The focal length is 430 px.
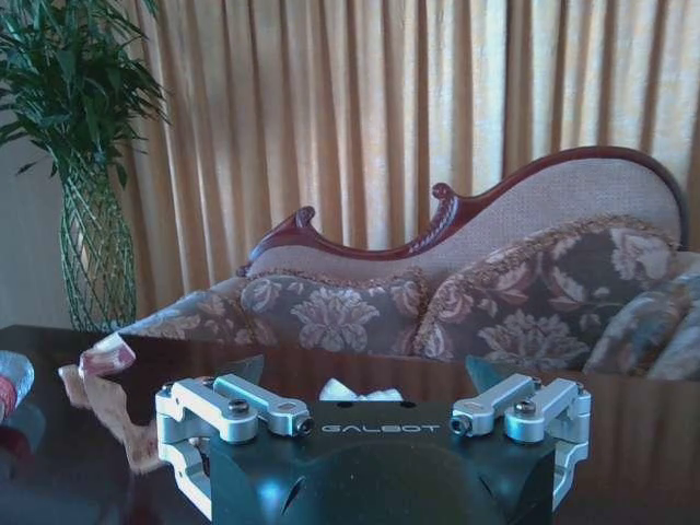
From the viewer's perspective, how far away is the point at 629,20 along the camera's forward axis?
5.945ft

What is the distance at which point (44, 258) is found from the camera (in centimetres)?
258.5

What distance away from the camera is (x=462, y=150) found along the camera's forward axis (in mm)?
2080

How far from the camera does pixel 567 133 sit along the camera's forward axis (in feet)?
6.51

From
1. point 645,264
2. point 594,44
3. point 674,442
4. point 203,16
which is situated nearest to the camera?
point 674,442

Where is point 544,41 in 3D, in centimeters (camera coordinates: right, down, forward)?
(88.3, -100.1, 189.6)

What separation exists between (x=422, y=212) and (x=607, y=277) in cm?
107.2

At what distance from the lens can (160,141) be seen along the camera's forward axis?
8.260 feet

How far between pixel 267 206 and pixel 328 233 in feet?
1.33

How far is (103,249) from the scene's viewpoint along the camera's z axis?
1.94 m

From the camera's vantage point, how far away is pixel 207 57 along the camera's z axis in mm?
2338

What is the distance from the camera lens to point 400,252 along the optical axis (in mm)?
1714

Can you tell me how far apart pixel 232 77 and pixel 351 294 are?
151.3 cm

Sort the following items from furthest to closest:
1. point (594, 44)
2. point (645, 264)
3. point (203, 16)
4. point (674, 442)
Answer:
point (203, 16) → point (594, 44) → point (645, 264) → point (674, 442)

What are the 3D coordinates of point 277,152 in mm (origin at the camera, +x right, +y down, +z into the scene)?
(-376, -619, 2350)

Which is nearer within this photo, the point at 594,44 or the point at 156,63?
the point at 594,44

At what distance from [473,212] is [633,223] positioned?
20.80 inches

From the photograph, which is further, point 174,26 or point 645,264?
point 174,26

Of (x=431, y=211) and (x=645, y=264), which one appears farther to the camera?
(x=431, y=211)

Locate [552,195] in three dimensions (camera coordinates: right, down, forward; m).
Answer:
(0.715, -0.242, 1.475)

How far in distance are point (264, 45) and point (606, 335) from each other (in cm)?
207.5

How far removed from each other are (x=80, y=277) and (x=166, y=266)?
73.9cm

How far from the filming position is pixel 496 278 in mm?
1369
